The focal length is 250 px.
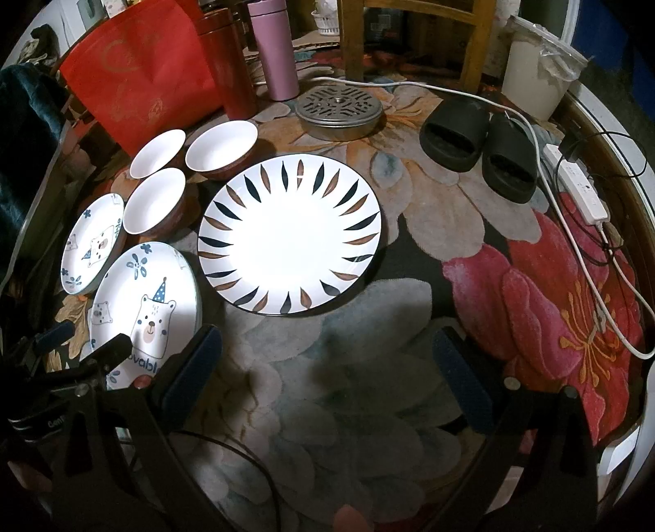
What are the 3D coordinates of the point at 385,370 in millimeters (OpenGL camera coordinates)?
(57, -102, -212)

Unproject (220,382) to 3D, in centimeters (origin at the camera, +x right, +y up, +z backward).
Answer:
(-10.3, -12.2, -21.7)

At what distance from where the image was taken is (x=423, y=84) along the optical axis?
41.9 cm

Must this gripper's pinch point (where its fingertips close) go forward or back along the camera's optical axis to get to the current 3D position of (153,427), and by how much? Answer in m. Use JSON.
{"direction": "back", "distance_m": 0.080}

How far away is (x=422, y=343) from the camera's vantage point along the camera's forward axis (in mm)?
219

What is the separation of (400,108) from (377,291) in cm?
35.0

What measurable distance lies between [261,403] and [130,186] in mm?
444

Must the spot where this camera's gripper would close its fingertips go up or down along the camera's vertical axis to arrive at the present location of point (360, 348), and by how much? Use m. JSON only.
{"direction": "down", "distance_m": 0.046}

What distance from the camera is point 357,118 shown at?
315 mm

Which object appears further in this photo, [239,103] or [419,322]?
[239,103]

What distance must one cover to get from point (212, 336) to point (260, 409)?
0.149 m

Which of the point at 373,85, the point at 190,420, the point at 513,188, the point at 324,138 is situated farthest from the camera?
the point at 373,85

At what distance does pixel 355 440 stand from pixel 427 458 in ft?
0.244

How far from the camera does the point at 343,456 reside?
0.585ft

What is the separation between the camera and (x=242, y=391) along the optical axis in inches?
8.37

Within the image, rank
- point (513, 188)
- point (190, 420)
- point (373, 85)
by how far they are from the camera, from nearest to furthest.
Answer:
point (190, 420) → point (513, 188) → point (373, 85)

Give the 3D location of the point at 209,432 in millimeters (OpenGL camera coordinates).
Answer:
(-115, -174, -192)

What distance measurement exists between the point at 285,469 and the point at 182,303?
0.672 feet

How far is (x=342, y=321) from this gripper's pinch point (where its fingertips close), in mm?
110

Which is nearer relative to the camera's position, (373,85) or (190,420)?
(190,420)

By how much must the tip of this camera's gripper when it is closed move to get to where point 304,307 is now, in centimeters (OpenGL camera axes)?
(-1.7, -0.4, -8.7)

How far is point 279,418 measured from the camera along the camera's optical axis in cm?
19.9

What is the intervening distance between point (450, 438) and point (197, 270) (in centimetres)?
33.0

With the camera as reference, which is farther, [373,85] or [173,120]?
[373,85]

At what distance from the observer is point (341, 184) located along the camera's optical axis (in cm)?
28.8

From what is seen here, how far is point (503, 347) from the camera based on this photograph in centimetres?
20.5

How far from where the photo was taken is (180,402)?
0.071 m
